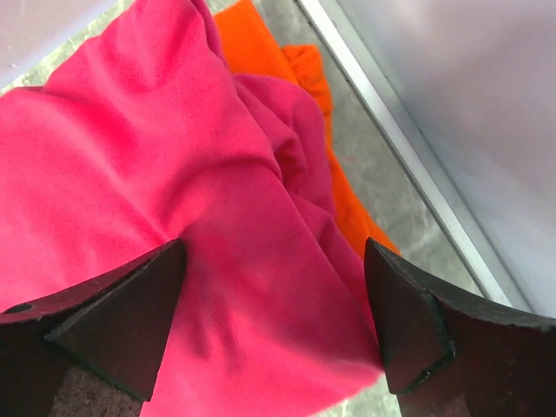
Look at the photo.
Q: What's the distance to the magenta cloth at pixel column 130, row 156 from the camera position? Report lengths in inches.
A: 5.4 in
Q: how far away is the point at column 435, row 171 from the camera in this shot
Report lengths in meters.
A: 0.216 m
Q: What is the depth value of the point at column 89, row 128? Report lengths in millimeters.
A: 137 mm
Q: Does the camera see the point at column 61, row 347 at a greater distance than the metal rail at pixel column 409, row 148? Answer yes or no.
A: No
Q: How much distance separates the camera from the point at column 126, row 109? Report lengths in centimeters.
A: 13.4 cm
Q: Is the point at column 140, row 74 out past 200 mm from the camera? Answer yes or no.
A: No
